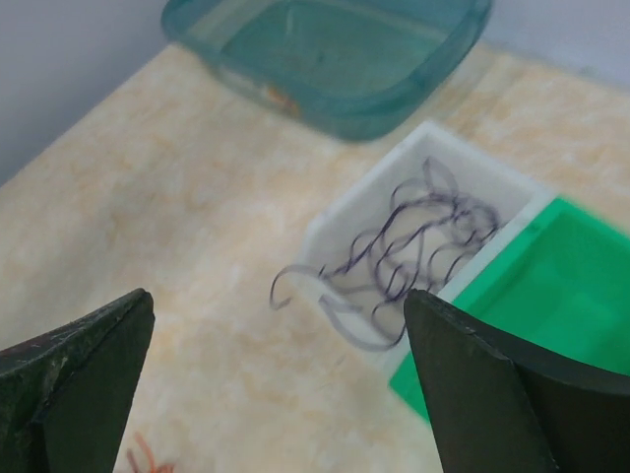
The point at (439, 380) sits 11 cm from the camera.
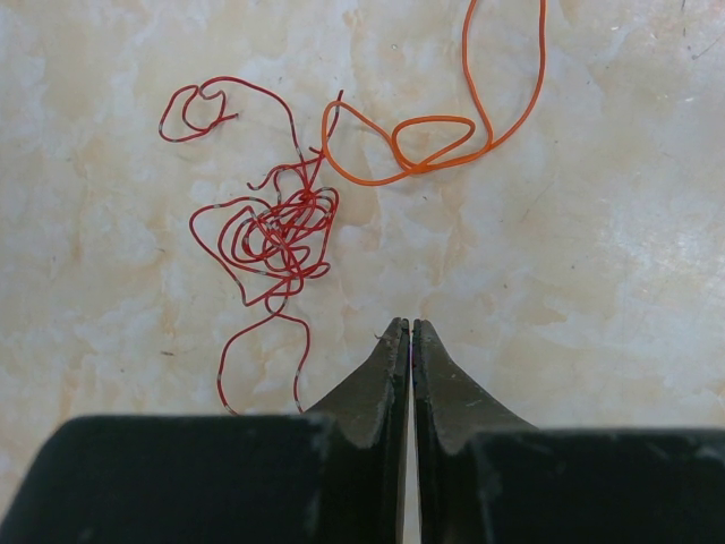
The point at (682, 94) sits 17 cm from the camera.
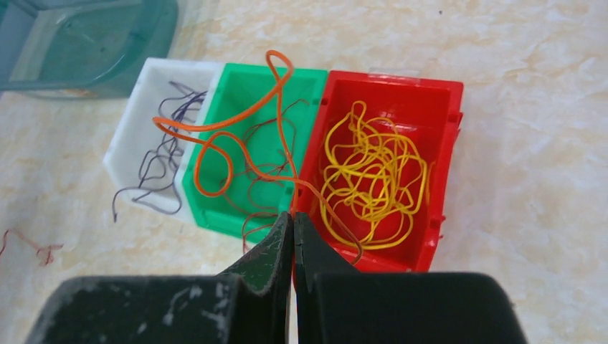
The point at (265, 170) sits 37 cm from the camera.
